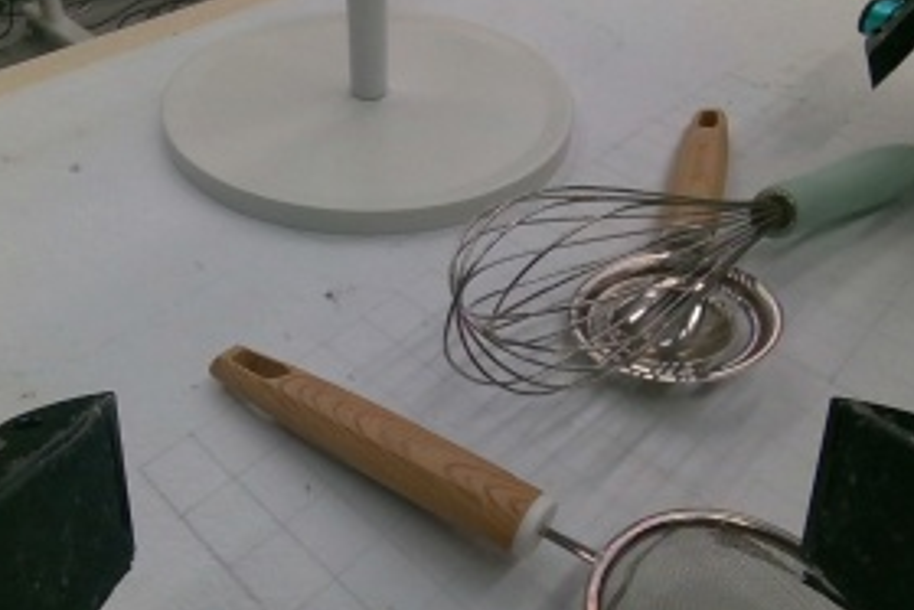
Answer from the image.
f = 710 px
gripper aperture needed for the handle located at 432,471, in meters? 0.019
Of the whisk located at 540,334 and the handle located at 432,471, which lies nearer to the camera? handle
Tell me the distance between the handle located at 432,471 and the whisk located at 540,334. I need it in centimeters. 9.2
